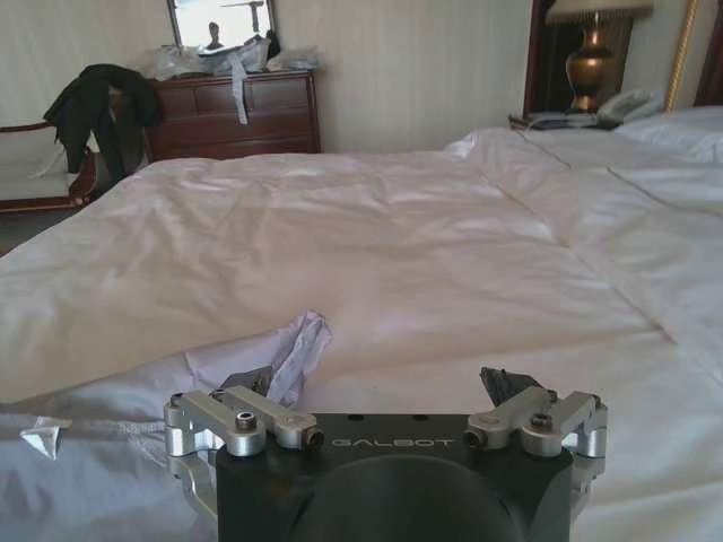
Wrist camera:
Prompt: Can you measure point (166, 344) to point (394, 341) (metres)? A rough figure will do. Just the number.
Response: 0.28

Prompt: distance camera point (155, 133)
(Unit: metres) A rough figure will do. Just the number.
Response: 2.91

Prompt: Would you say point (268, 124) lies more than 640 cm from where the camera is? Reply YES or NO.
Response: NO.

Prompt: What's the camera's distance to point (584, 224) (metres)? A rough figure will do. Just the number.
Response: 0.72

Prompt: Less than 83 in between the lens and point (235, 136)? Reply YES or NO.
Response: NO.

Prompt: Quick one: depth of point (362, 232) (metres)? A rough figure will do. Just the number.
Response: 0.84

